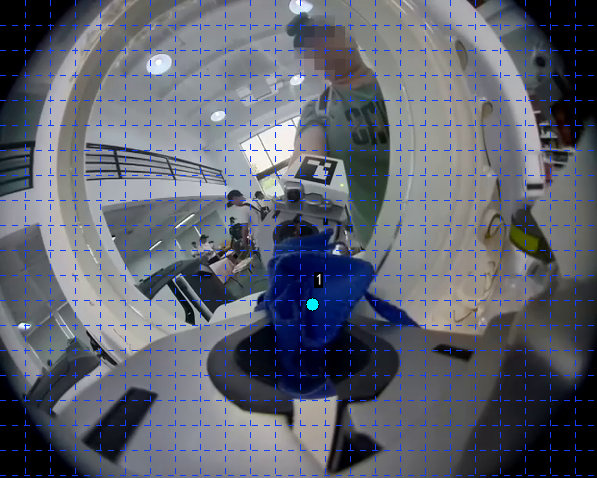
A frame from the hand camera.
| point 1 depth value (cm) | 7.9 |
